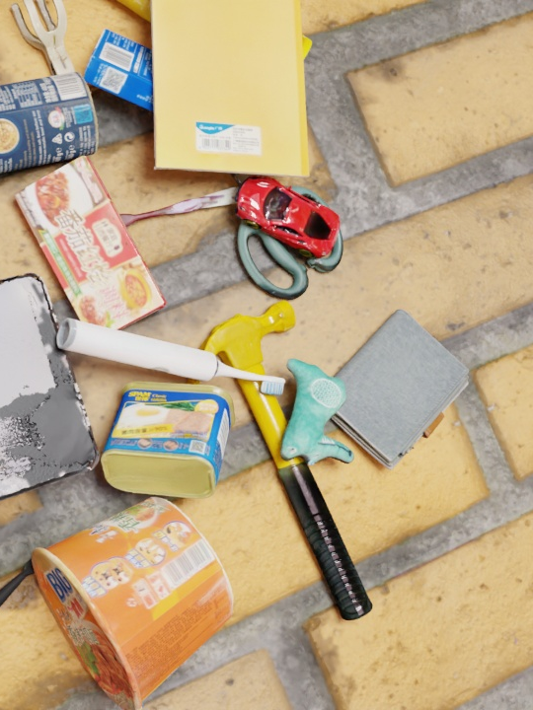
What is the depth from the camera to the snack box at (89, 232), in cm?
81.5
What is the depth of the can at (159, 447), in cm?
77.3
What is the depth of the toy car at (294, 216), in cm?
85.0
